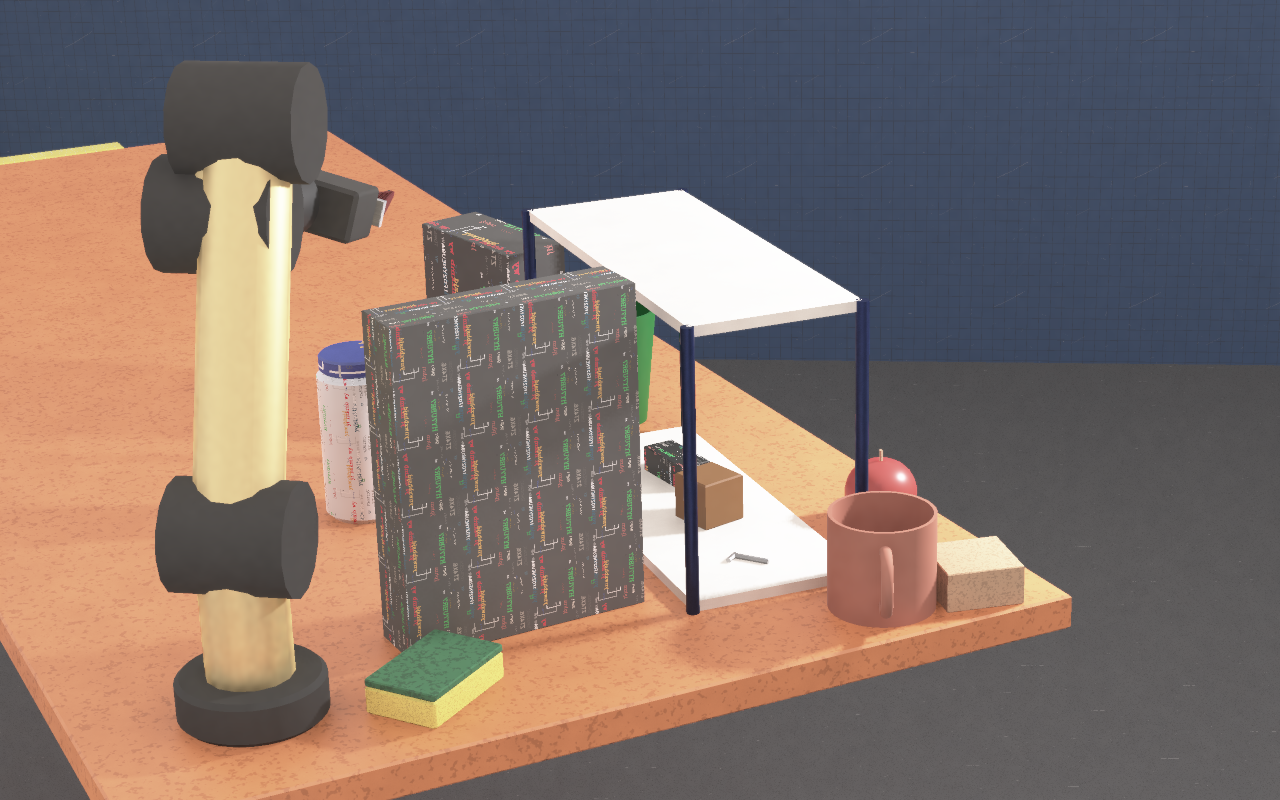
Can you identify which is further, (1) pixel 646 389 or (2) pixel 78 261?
(2) pixel 78 261

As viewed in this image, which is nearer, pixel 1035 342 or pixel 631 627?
pixel 631 627

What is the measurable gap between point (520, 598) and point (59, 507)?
525 mm

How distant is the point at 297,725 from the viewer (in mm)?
1812

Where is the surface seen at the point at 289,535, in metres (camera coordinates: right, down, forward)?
(-0.252, 0.098, 1.772)

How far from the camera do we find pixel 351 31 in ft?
17.17

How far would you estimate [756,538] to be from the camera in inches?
83.35

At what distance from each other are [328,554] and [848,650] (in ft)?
1.58

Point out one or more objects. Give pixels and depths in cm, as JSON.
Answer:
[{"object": "mug", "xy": [882, 559], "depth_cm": 192.2}]

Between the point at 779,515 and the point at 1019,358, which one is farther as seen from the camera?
the point at 1019,358

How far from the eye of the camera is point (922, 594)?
1968 mm

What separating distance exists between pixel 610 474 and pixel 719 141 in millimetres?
3323

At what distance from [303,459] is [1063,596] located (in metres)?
0.75

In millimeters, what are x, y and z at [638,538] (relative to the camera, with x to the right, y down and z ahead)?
(-1, 113, 2001)

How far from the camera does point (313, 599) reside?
204.6cm

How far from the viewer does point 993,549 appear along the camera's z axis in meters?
2.02

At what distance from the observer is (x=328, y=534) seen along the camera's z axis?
217.4 centimetres

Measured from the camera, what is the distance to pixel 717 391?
2.49 meters
